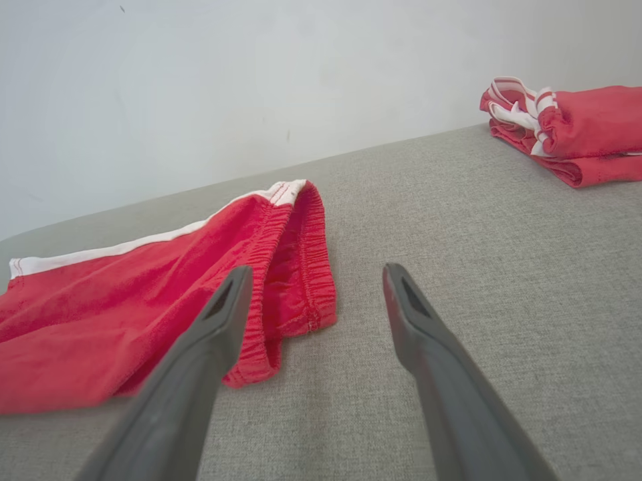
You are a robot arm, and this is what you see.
I want to know how far the point at (x=149, y=134) is from the camera. ~63.0 cm
Give me the difference in range between the point at (x=491, y=53) and the point at (x=385, y=386), the first being farther. ~37.5 cm
What distance is the point at (x=178, y=178) from the camera at? ~66.9 cm
The point at (x=152, y=403): less than 3 cm from camera? True or false? False
If I drew a straight line from the point at (x=149, y=134) to the point at (x=178, y=178), how long would it be? ~9.1 cm
